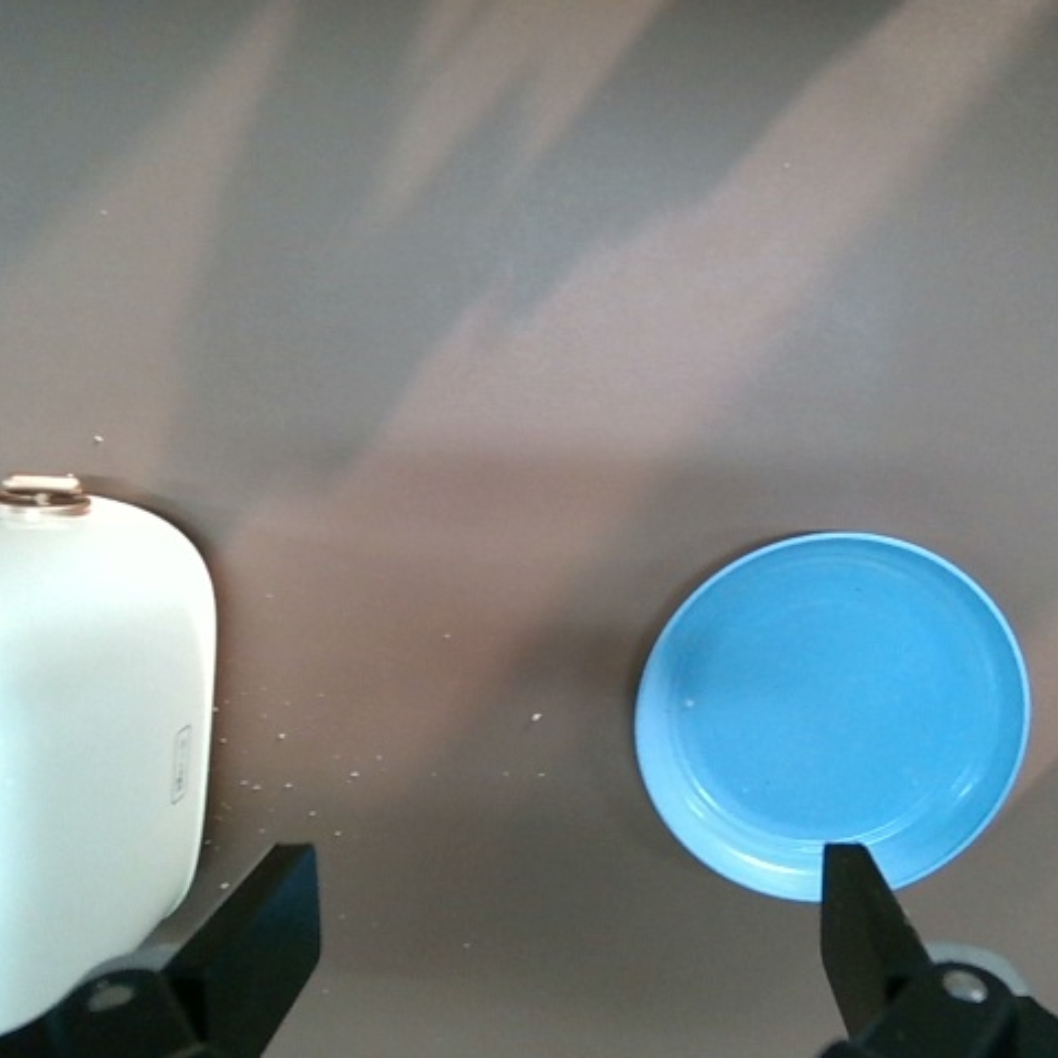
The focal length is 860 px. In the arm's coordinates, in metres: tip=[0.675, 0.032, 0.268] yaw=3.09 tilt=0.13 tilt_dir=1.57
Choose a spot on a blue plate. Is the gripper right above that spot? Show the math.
Blue plate: pixel (836, 688)
Where the gripper would land: (602, 543)
Offset right in the picture ≈ 0.121 m
Offset up in the picture ≈ -0.079 m
Picture right, in the arm's axes = (cos(yaw), sin(yaw)) = (cos(3.09), sin(3.09)) = (-0.999, 0.052)
Picture up, in the arm's axes = (-sin(yaw), cos(yaw)) = (-0.052, -0.999)
Move = offset right · picture right + offset up · picture up = 0.121 · (-0.999, 0.052) + (-0.079) · (-0.052, -0.999) = (-0.117, 0.085) m
New position = tip + move = (0.675, 0.032) + (-0.117, 0.085) = (0.558, 0.117) m
Length of the move = √((-0.117)² + 0.085²) = 0.145 m
Lined up (within 0.02 m)? 0.145 ≥ 0.02, so no
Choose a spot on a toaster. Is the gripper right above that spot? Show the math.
Toaster: pixel (62, 600)
Where the gripper would land: (602, 543)
Offset right in the picture ≈ -0.202 m
Offset up in the picture ≈ 0.009 m (measured parallel to the ground, though from here the point appears below the landing spot)
Picture right, in the arm's axes = (cos(yaw), sin(yaw)) = (cos(3.09), sin(3.09)) = (-0.999, 0.052)
Picture up, in the arm's axes = (-sin(yaw), cos(yaw)) = (-0.052, -0.999)
Move = offset right · picture right + offset up · picture up = -0.202 · (-0.999, 0.052) + 0.009 · (-0.052, -0.999) = (0.201, -0.019) m
New position = tip + move = (0.675, 0.032) + (0.201, -0.019) = (0.876, 0.013) m
Length of the move = √(0.201² + (-0.019)²) = 0.202 m
Lined up (within 0.02 m)? 0.202 ≥ 0.02, so no
